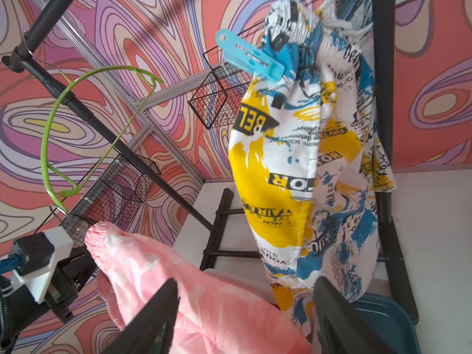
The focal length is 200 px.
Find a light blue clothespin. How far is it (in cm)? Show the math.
Pixel: (248, 58)
Edges: (216, 38), (280, 79)
Span in the image = √((280 - 216)² + (79 - 38)²) = 76 px
Actual span ≈ 5.5 cm
Distance from the camera = focal length × actual span / span in the image = 200 × 5.5 / 76 = 14.5 cm
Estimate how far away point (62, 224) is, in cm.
60.7
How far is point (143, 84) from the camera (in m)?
0.751
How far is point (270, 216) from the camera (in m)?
0.161
